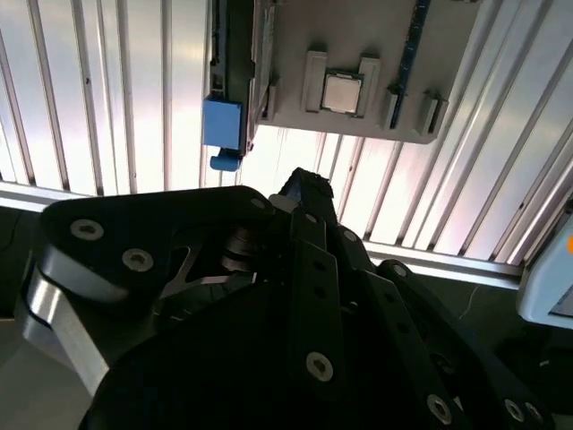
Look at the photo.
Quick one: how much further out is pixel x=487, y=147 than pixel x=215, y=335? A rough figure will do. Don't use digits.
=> two hundred ninety-three millimetres
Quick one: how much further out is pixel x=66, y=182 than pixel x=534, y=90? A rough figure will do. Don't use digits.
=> eighty-three millimetres
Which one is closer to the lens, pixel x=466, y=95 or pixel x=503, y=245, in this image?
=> pixel x=466, y=95
